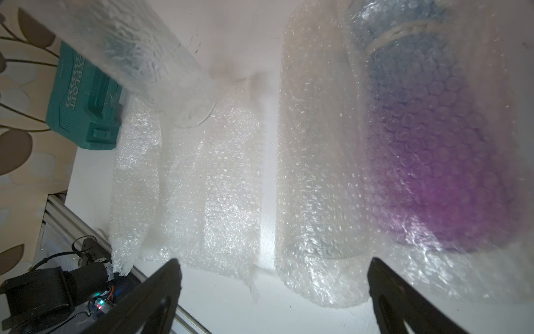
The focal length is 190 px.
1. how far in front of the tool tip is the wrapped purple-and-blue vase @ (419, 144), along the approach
7.8 centimeters.
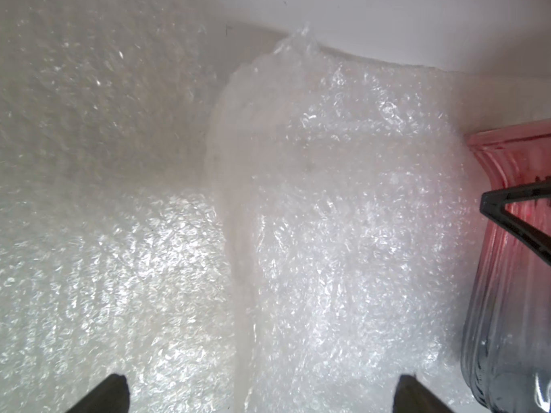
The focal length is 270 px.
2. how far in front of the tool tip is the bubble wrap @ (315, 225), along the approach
12.4 centimeters.
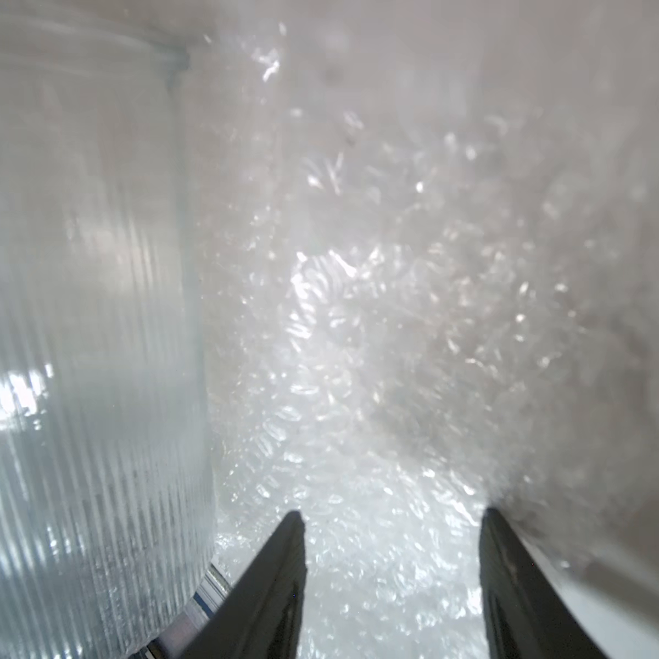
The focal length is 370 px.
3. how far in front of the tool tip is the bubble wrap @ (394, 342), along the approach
1.6 centimeters.
